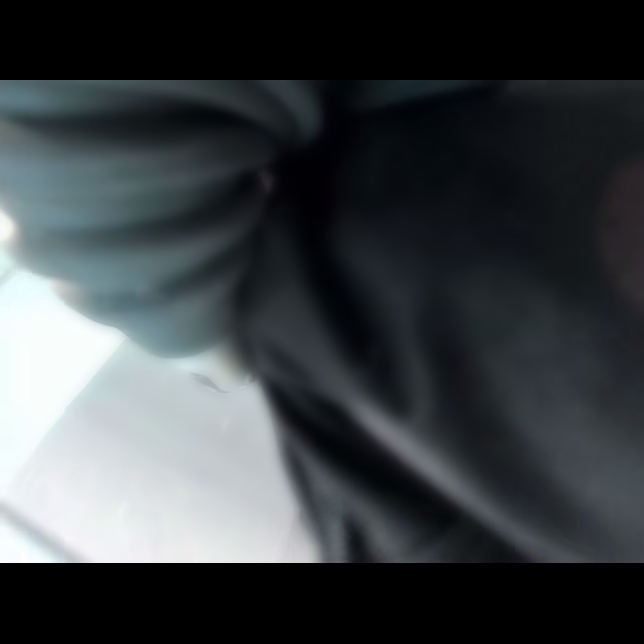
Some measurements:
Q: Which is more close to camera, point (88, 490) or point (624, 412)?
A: point (624, 412)
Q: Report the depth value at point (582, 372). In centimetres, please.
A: 7.6 cm
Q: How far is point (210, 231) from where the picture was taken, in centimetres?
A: 7.2 cm
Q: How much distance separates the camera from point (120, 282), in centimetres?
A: 7.4 cm
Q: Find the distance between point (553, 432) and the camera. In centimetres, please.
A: 7.0 cm
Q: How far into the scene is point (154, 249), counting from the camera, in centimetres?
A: 6.9 cm
